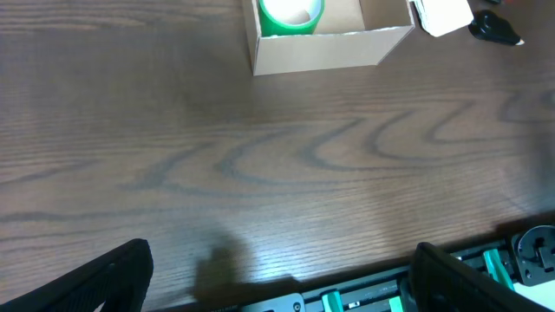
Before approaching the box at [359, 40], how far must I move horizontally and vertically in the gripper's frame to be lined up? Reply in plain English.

The sideways and vertical offset from the gripper's axis to the box at [359, 40] is 9.5 centimetres right and 4.9 centimetres up.

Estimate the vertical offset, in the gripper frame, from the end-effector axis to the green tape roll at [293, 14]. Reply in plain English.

The up/down move of the end effector in its own frame that lines it up with the green tape roll at [293, 14] is 7.9 centimetres up.

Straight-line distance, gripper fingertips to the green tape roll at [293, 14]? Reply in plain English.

The green tape roll at [293, 14] lies roughly 41.2 centimetres from the fingertips.

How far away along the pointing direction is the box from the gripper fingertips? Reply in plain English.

Along where the gripper points, the separation between its tips and the box is 29.3 centimetres.

